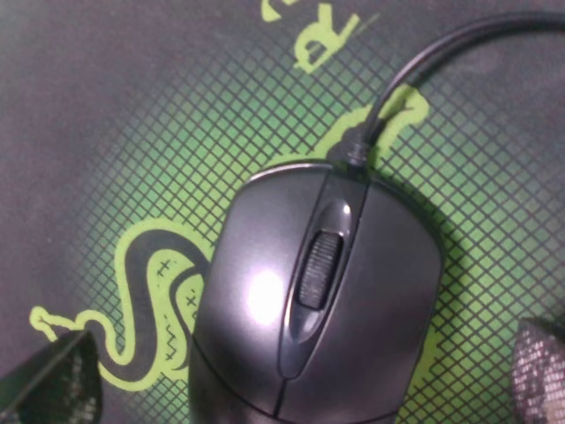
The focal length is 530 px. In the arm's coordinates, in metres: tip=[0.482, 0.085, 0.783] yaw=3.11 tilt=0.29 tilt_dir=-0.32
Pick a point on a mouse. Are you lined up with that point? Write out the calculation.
Mouse: at (317, 301)
Spot straight below the gripper: (311, 329)
Error right in the image ≈ 0.001 m
Error up in the image ≈ 0.006 m
Image right, in the arm's axes = (cos(yaw), sin(yaw)) = (cos(3.11), sin(3.11)) = (-1.000, 0.032)
Image up, in the arm's axes = (-sin(yaw), cos(yaw)) = (-0.032, -1.000)
Move = error right × image right + error up × image up = 0.001 × (-1.000, 0.032) + 0.006 × (-0.032, -1.000) = (-0.001, -0.006) m
Target = tip + move = (0.482, 0.085) + (-0.001, -0.006) = (0.481, 0.079) m
Length of the move = √((-0.001)² + (-0.006)²) = 0.006 m
Lined up (within 0.02 m)? 0.006 < 0.02, so yes
